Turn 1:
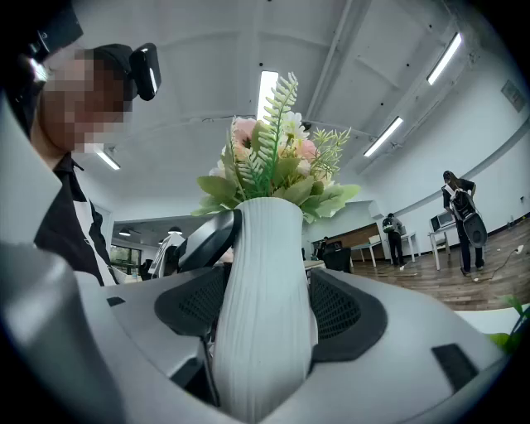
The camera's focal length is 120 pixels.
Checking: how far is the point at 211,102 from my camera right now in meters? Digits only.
1.69
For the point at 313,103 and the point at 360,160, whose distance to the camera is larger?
point at 360,160
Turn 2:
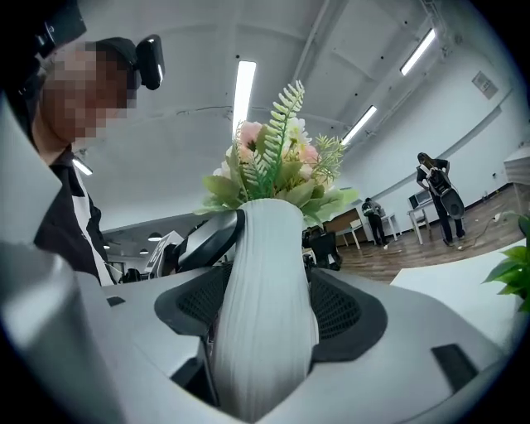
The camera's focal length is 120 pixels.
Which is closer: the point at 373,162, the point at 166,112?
point at 166,112
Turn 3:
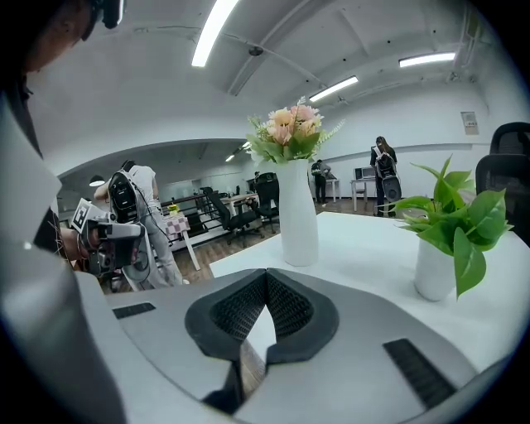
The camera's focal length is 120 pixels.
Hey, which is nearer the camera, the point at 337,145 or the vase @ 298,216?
vase @ 298,216
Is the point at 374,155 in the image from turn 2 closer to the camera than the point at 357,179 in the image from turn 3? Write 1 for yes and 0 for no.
0
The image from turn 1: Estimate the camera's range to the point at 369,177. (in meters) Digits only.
3.68
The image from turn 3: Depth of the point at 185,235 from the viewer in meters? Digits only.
1.37
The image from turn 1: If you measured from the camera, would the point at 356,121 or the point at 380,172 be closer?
point at 356,121
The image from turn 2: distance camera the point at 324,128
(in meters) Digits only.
2.90
